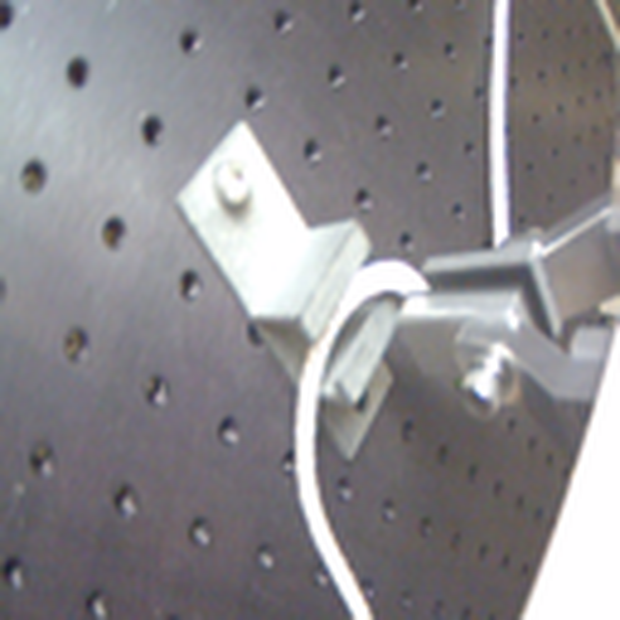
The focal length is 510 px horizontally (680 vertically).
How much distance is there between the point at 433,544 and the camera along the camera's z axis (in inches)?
8.14

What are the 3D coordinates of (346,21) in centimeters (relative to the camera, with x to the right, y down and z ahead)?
(1.2, -8.2, 17.8)

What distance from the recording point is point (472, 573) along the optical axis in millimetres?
225

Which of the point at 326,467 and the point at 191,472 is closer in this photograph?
the point at 191,472

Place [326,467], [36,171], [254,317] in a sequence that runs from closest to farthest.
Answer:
1. [36,171]
2. [254,317]
3. [326,467]

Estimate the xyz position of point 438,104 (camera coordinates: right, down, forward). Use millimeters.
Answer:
(54, -69, 211)

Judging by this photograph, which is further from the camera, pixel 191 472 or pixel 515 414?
pixel 515 414

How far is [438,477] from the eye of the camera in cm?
20.8

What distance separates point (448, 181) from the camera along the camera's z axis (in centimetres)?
21.1

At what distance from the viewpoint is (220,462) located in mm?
149

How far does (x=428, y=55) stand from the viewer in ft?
0.673

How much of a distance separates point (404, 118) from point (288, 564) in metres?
0.134

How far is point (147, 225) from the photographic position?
136 mm

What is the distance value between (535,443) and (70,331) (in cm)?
23.3

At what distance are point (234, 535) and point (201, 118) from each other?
9.6 centimetres

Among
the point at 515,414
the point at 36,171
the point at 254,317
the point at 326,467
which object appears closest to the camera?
the point at 36,171

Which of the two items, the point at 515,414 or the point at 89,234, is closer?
the point at 89,234

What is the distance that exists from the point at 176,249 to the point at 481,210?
146 millimetres

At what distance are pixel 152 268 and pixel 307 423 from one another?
5.8cm

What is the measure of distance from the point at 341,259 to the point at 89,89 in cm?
7.8

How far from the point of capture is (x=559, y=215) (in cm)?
27.4

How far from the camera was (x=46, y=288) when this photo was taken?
0.119 m

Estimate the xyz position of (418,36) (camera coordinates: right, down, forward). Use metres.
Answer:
(0.044, -0.089, 0.202)
